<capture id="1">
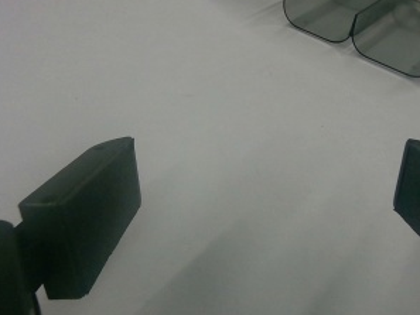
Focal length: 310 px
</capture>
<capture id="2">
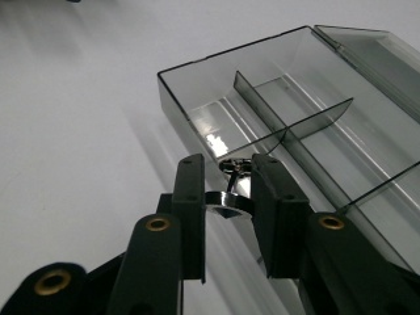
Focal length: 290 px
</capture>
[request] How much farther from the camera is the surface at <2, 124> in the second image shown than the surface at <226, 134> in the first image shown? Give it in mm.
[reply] 37
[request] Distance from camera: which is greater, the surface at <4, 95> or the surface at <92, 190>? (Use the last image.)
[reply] surface at <4, 95>
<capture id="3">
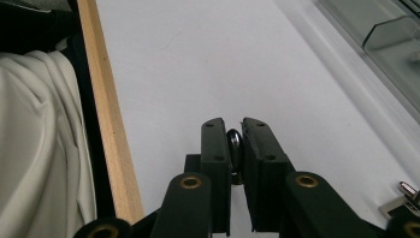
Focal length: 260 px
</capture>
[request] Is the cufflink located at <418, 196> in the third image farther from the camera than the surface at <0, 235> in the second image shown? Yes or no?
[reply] no
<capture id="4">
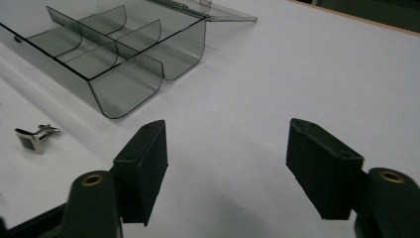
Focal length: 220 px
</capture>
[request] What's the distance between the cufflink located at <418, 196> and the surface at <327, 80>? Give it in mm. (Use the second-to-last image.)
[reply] 77
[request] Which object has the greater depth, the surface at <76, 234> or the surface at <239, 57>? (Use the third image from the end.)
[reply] surface at <239, 57>
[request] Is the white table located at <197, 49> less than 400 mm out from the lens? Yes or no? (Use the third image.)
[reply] yes
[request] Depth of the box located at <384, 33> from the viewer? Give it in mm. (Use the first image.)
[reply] 184
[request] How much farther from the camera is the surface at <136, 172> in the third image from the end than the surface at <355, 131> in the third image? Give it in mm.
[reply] 41
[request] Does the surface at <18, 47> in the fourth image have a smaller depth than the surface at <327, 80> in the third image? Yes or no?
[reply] no
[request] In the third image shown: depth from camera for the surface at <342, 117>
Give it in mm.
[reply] 151
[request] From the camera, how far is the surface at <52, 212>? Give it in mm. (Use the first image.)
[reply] 65
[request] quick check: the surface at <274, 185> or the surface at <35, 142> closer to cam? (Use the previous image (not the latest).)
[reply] surface at <274, 185>
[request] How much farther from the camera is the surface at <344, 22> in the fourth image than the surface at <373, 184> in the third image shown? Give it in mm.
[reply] 188
